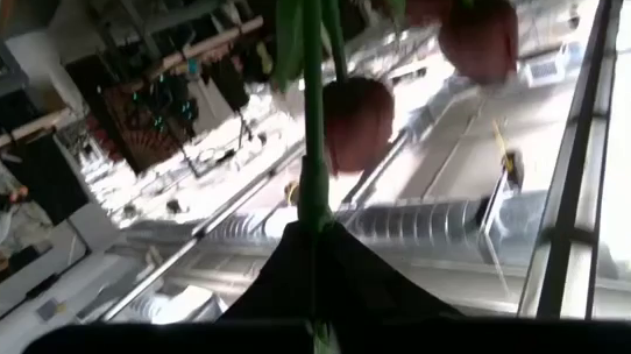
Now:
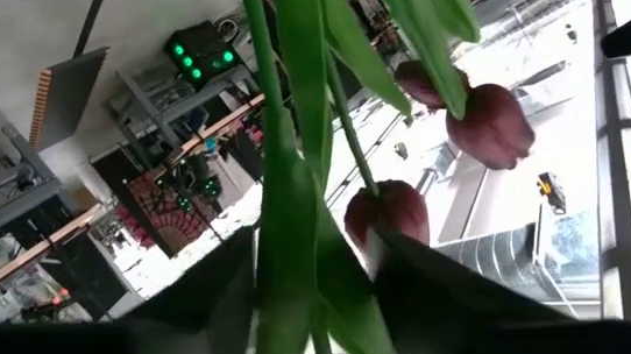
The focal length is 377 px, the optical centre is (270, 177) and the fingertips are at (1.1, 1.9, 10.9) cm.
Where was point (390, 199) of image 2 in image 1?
[357, 94]
